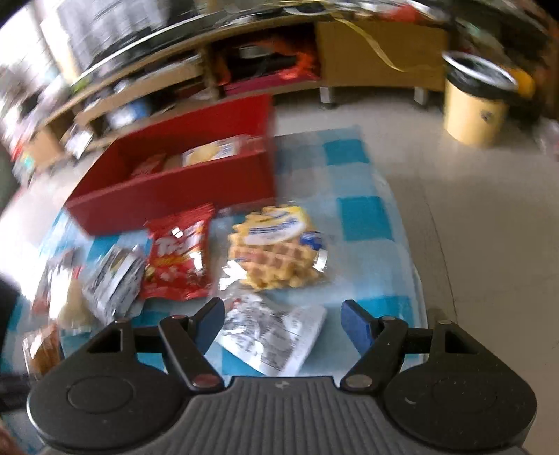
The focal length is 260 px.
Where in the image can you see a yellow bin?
[475,105]

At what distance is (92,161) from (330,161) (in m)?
1.417

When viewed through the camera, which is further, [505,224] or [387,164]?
[387,164]

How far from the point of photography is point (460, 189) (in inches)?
22.95

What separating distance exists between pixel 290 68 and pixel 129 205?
0.783 m

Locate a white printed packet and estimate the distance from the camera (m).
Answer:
[274, 336], 0.180 m

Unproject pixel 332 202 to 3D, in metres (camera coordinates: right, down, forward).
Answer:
(0.052, -0.043, 0.265)

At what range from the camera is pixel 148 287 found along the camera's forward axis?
0.722 feet

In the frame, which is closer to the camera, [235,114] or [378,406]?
[378,406]

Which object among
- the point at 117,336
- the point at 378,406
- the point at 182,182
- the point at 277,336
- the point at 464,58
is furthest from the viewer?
the point at 464,58

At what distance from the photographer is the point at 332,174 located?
0.955 feet

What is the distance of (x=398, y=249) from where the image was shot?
226mm

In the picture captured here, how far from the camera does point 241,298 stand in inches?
8.33

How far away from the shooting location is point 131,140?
1.236 feet

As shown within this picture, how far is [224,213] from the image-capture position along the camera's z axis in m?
0.260

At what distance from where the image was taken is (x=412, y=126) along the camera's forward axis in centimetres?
77.3

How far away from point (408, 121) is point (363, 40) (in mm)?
341

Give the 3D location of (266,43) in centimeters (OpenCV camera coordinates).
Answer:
(-5.5, -69.8, 71.6)

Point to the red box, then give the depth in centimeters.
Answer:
(182, 189), 24.9 centimeters

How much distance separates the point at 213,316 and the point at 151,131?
15.17 inches

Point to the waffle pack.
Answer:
(276, 247)
